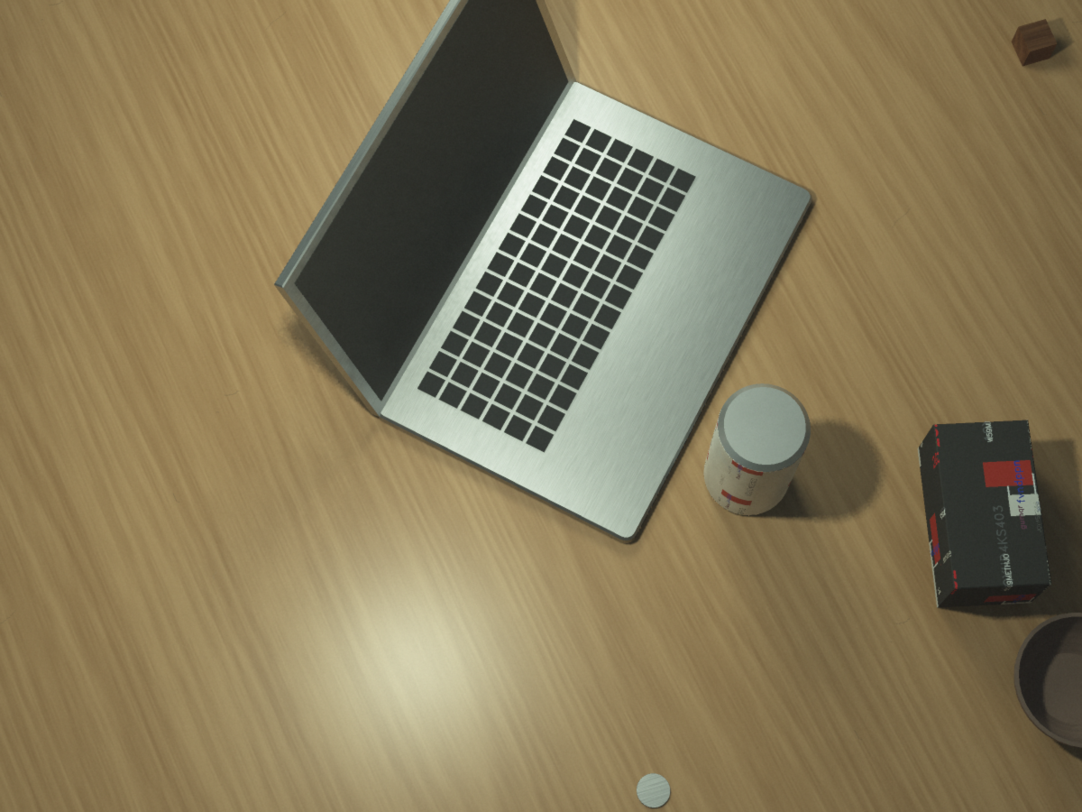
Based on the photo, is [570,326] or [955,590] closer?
[955,590]

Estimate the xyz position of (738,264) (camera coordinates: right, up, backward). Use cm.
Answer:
(15.6, 11.2, -148.0)

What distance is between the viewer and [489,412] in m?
1.438

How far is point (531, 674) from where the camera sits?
138.6 centimetres

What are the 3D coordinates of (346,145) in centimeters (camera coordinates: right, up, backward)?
(-15.9, 21.3, -152.6)

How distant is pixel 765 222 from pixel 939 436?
232 mm

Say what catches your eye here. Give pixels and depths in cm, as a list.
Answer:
- can [756,448]: 131.5 cm
- box [983,513]: 136.3 cm

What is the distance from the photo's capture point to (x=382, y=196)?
133.4cm

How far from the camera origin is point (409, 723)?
4.507 feet

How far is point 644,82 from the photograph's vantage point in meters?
1.546

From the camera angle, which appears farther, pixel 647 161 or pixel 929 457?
pixel 647 161

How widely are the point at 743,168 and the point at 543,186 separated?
0.533 ft

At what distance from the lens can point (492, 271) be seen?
147.7 cm

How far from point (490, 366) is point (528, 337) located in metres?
0.038

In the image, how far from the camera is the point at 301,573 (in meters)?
1.410

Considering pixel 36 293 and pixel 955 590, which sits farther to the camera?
pixel 36 293

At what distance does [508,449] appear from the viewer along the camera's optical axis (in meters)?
1.430

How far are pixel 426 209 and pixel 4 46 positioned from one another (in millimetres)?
424
